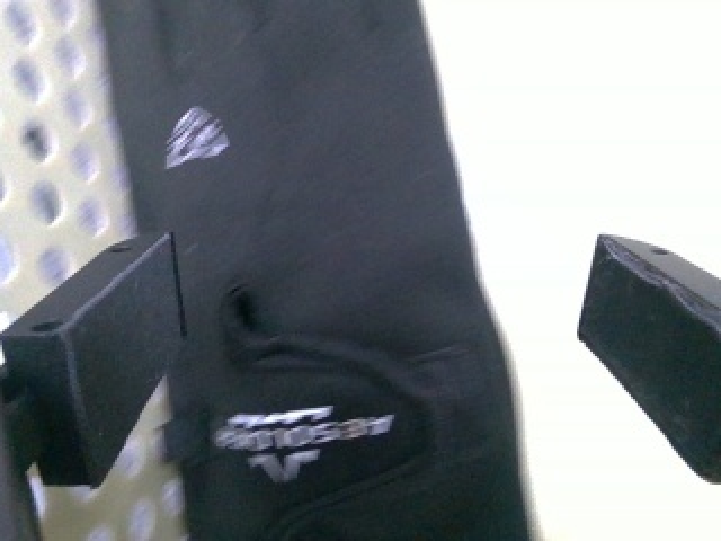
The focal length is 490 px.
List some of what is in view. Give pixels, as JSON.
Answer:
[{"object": "black glove", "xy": [325, 280]}]

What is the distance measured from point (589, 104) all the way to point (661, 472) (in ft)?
0.352

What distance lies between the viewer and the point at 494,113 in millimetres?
149

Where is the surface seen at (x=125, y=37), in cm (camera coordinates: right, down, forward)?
(-7.0, -6.9, 14.2)

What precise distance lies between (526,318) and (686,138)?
0.073 metres

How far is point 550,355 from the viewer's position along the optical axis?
0.139 metres

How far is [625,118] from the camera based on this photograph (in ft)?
0.484

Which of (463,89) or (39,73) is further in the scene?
(463,89)

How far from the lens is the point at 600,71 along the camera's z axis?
0.491ft

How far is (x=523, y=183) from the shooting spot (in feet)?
0.478

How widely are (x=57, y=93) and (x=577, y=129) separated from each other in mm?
144

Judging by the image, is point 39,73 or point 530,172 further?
point 530,172

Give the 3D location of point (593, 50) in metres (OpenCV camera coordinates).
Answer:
(0.072, -0.068, 0.151)

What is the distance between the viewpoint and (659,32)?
0.494 ft

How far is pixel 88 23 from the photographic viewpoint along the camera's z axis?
0.460ft

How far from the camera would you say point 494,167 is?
146mm

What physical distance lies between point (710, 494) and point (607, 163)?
9.6 cm

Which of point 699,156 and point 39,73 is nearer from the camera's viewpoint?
point 39,73
